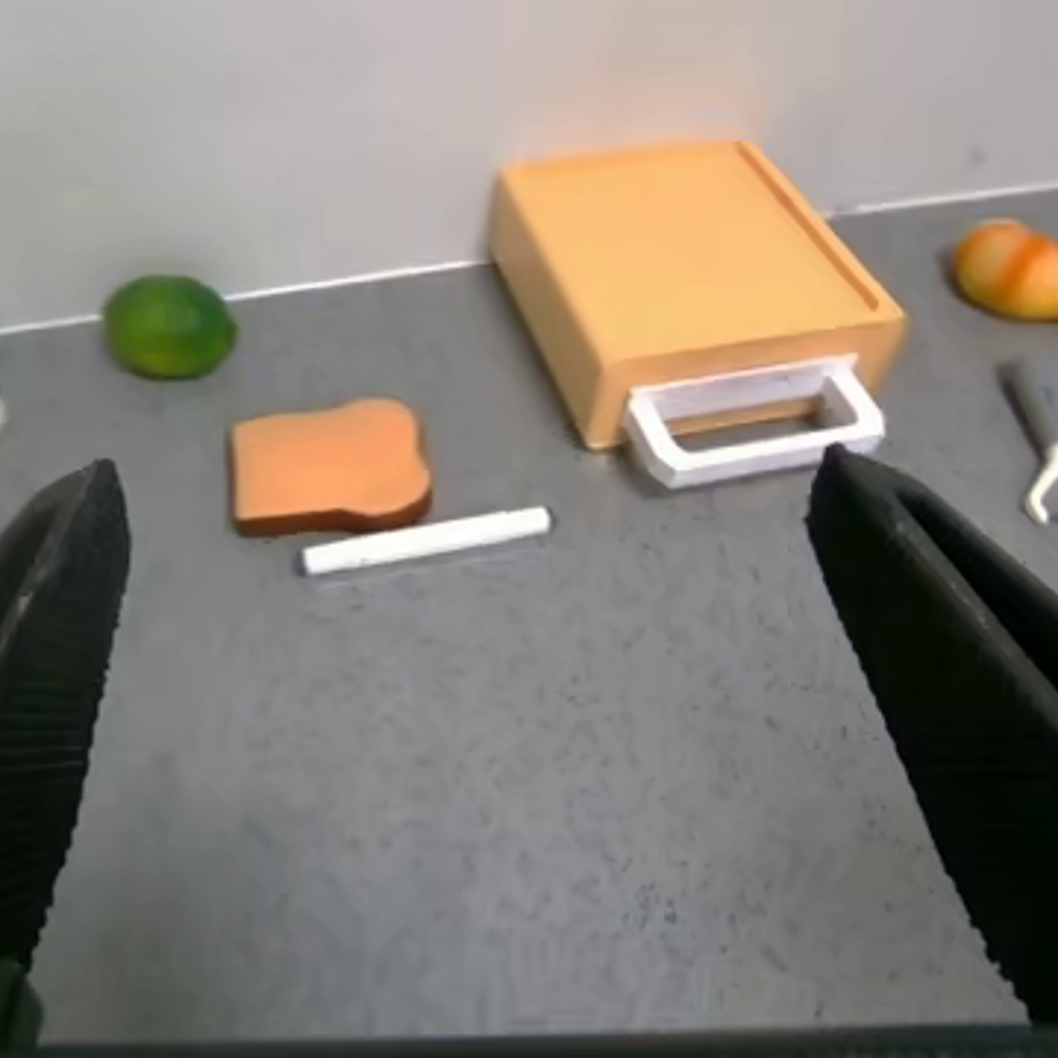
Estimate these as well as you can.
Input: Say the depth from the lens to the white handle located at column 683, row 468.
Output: 53.4cm.
